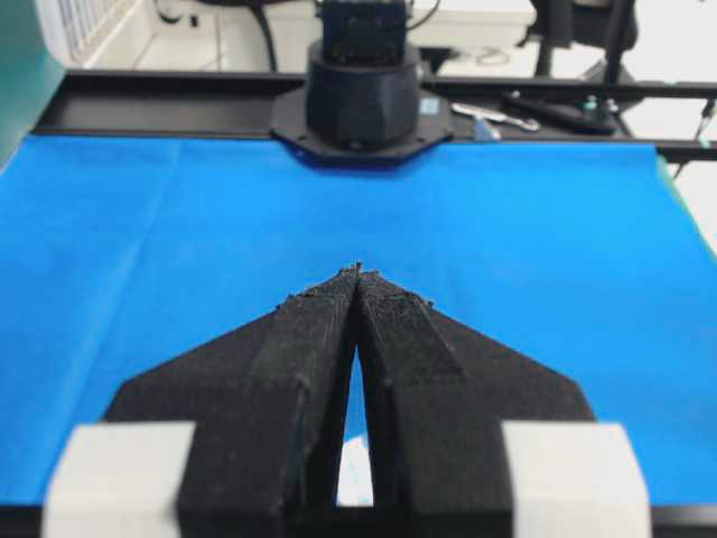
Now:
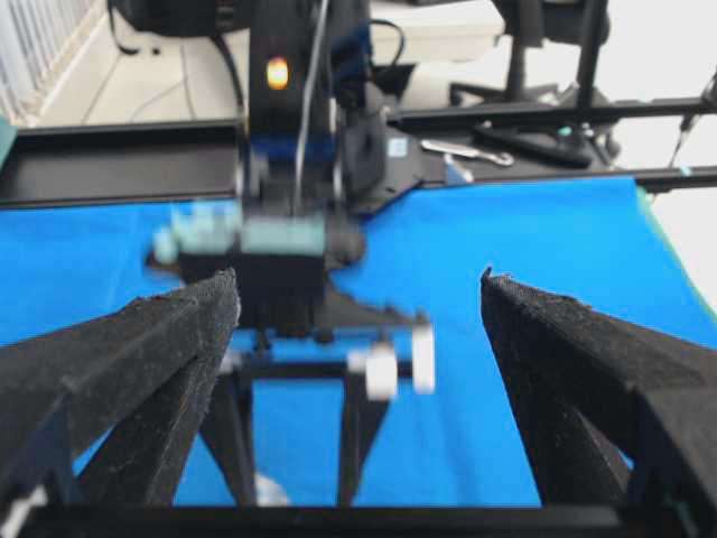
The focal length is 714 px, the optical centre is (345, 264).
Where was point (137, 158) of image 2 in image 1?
[180, 102]
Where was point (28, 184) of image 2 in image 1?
[75, 117]
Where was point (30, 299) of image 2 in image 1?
[78, 212]
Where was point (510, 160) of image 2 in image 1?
[536, 126]
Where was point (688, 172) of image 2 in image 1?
[707, 145]
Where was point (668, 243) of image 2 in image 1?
[683, 203]
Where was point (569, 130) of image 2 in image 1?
[595, 104]
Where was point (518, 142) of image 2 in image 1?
[544, 111]
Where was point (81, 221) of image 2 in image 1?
[126, 150]
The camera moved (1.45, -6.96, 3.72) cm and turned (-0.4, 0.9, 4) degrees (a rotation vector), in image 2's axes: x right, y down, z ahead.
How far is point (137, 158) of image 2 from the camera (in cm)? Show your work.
In image 1: (180, 102)
Lens distortion: small
Without the rotation = (180, 102) rotated by (0.4, -0.9, -4) degrees = (157, 108)
Parallax in y = 108 − 158 = -50 px
Pixels from centre = 108 − 264 = -156 px
Depth = (focal length × move down − pixels from centre × move ahead) ÷ parallax = (714 × (-6.96) − (-156) × 3.72) ÷ (-50) = (-4969.44 − (-580.32)) ÷ (-50) = -4389.12 ÷ (-50) = 87.8 cm
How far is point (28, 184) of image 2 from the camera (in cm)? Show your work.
In image 1: (75, 117)
Lens distortion: small
Without the rotation = (75, 117) rotated by (0.4, -0.9, -4) degrees = (52, 131)
Parallax in y = 131 − 184 = -53 px
Pixels from centre = 131 − 264 = -133 px
Depth = (focal length × move down − pixels from centre × move ahead) ÷ parallax = (714 × (-6.96) − (-133) × 3.72) ÷ (-53) = (-4969.44 − (-494.76)) ÷ (-53) = -4474.68 ÷ (-53) = 84.4 cm
